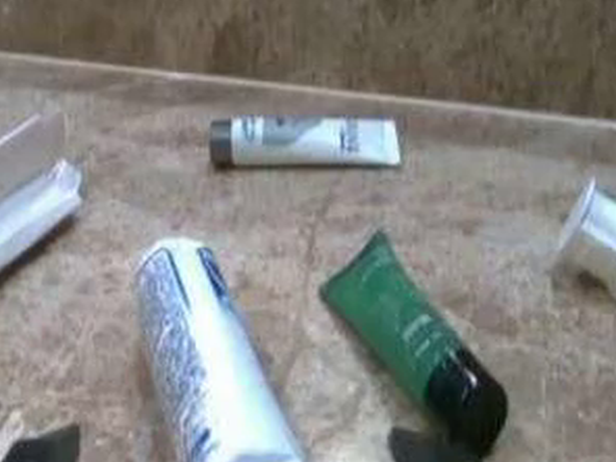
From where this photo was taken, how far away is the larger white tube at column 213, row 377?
9.0 in.
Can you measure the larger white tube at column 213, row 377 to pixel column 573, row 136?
11.5 in.
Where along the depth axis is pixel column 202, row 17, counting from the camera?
20.6 in.
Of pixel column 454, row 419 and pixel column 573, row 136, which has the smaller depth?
Pixel column 454, row 419.
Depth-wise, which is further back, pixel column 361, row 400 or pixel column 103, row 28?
Pixel column 103, row 28.
